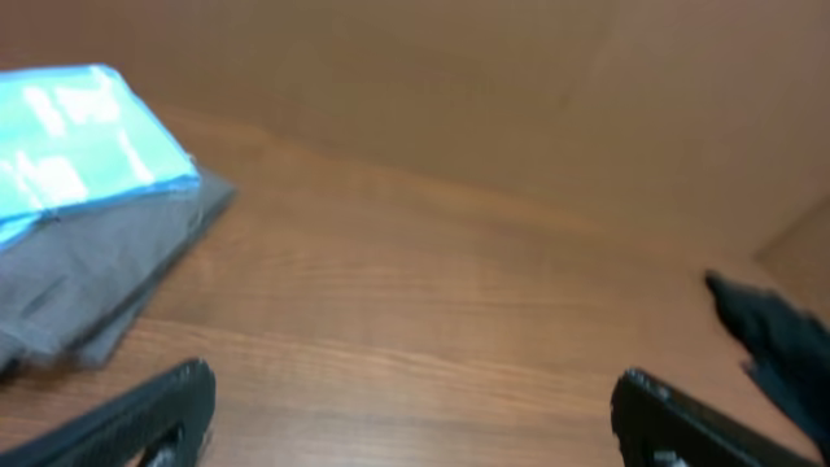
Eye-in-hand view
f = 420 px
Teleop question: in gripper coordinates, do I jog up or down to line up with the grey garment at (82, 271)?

In the gripper's own frame, the vertical direction toward the grey garment at (82, 271) is down.

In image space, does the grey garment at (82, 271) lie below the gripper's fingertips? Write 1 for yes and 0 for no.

0.

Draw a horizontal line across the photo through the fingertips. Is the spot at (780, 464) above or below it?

In the photo, the spot at (780, 464) is below the fingertips.

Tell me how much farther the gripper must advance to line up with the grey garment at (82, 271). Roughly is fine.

The gripper's remaining advance to be level with the grey garment at (82, 271) is 0.20 m.

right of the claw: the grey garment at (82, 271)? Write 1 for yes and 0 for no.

0

